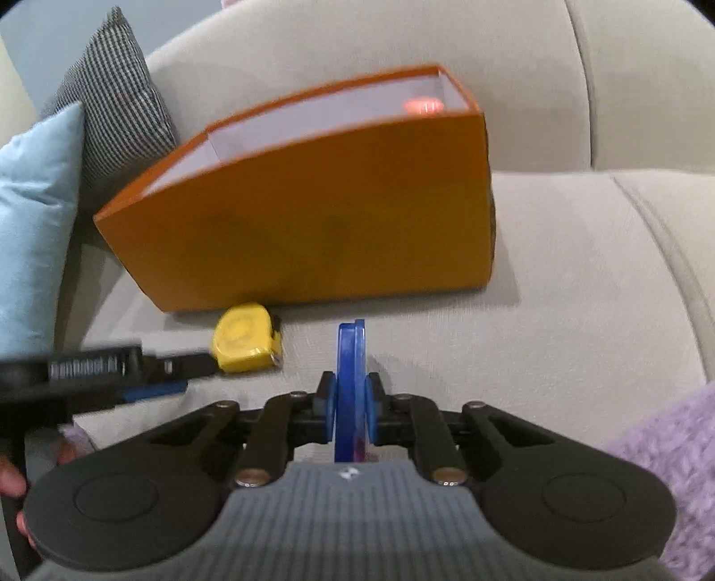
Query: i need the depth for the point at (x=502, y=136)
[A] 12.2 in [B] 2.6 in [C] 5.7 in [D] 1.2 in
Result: [A] 12.2 in
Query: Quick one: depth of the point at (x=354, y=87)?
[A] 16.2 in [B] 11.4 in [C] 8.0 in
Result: [B] 11.4 in
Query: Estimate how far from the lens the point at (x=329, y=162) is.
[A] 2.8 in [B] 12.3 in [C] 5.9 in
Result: [C] 5.9 in
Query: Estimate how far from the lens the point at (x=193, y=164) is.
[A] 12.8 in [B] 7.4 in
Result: [A] 12.8 in
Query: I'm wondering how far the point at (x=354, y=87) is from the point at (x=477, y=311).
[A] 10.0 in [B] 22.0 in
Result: [A] 10.0 in
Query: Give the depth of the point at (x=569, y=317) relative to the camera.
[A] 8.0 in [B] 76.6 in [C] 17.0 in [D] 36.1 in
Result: [A] 8.0 in
